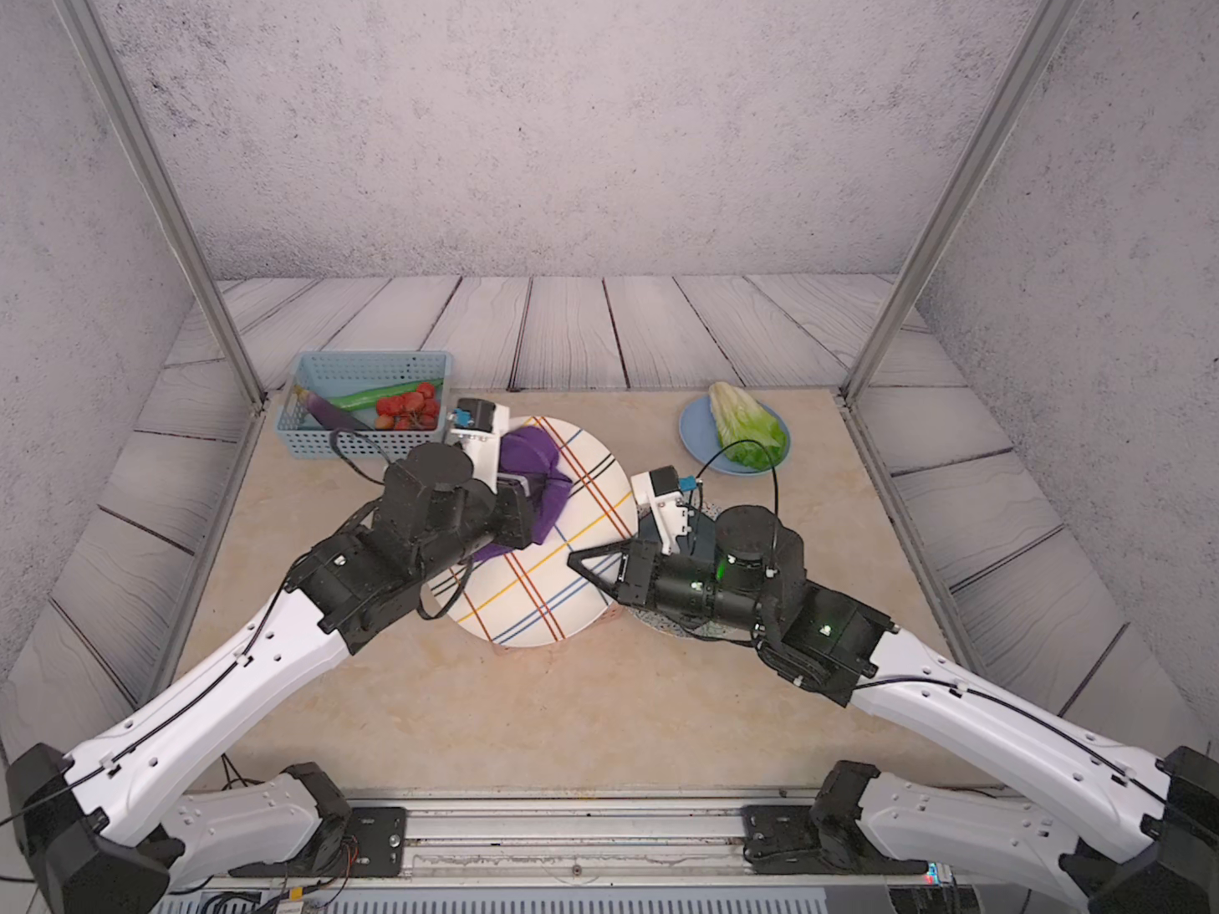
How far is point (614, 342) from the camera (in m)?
1.183
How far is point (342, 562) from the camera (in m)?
0.499
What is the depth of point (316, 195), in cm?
97.1
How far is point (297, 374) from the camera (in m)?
1.175
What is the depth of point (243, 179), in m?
0.950
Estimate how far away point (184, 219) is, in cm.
98.2
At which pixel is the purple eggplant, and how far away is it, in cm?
(331, 417), 117.2 cm
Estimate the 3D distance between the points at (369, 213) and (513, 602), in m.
0.655
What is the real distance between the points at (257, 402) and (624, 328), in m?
0.736
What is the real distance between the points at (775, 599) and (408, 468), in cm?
32.3
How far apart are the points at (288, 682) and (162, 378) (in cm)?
68.3
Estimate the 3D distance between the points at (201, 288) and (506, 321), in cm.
51.7
